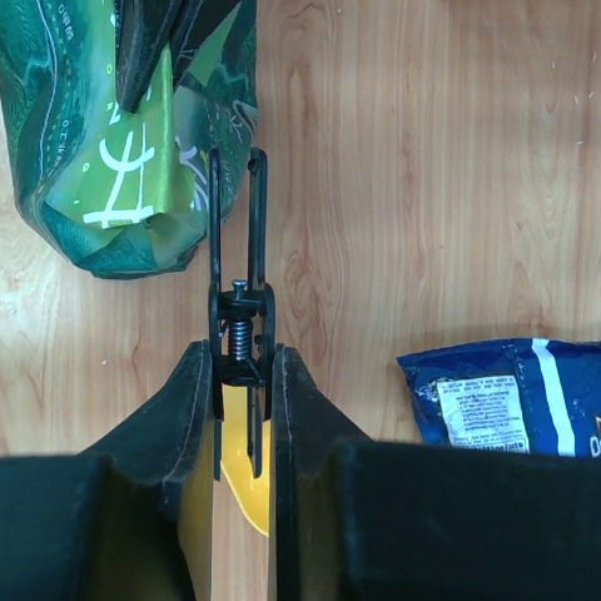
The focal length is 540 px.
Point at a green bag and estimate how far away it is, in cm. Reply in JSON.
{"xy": [107, 163], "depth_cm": 18.9}
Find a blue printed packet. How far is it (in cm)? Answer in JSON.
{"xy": [520, 395], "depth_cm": 35.7}
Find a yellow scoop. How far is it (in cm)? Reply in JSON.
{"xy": [239, 482], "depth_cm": 34.5}
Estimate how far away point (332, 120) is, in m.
0.37
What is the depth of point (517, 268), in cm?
40.5
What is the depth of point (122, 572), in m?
0.05
